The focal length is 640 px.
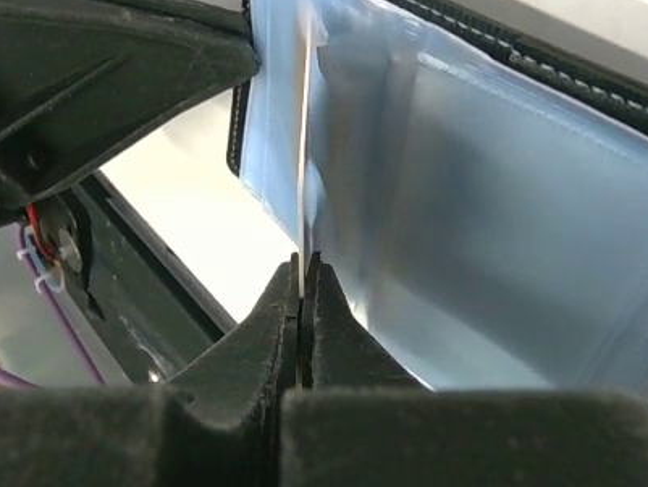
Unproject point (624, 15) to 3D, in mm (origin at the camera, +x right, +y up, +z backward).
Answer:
(54, 41, -109)

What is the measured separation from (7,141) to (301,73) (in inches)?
3.42

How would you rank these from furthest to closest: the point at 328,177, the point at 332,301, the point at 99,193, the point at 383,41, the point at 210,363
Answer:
the point at 99,193 → the point at 328,177 → the point at 383,41 → the point at 332,301 → the point at 210,363

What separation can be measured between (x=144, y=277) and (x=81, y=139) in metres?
0.170

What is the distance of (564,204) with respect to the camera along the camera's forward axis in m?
0.120

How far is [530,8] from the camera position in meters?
0.121

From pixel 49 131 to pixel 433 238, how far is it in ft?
0.379

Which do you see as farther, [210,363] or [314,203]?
[314,203]

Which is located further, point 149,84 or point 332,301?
point 149,84

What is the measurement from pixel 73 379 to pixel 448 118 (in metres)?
0.532

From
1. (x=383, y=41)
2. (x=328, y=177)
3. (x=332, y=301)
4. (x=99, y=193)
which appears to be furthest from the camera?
(x=99, y=193)

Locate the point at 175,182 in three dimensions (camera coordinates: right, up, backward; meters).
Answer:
(-0.064, 0.027, -0.274)

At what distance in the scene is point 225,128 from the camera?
22.6 cm

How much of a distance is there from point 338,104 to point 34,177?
3.82 inches

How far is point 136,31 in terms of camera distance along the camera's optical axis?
0.167 meters

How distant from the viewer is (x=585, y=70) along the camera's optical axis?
0.110 meters

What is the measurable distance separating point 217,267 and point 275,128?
98 millimetres

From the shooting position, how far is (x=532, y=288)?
13.4 centimetres

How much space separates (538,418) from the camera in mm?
34

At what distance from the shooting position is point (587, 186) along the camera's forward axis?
0.375 feet

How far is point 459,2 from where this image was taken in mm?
133

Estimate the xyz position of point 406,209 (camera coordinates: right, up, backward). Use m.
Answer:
(0.020, 0.008, -0.154)

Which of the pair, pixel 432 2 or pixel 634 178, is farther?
pixel 432 2
